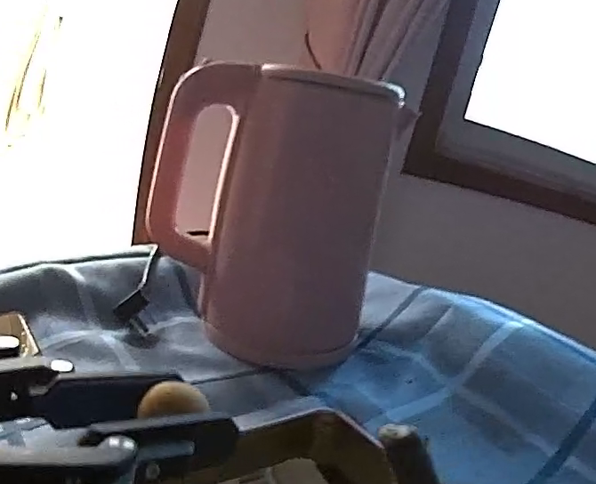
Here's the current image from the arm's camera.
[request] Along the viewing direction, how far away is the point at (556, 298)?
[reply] 134.9 cm
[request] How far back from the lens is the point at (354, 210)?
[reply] 41.7 cm
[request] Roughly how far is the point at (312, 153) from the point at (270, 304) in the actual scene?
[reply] 11.8 cm
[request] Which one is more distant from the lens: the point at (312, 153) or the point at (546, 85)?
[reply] The point at (546, 85)
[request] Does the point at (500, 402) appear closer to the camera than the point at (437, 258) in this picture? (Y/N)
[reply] Y
